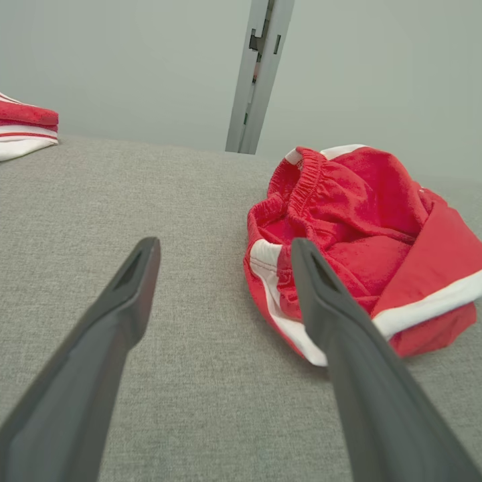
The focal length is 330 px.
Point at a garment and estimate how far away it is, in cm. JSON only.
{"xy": [410, 260], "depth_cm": 20.9}
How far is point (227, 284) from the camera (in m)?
0.24
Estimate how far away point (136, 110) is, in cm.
69.1
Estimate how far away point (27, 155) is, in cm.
35.1
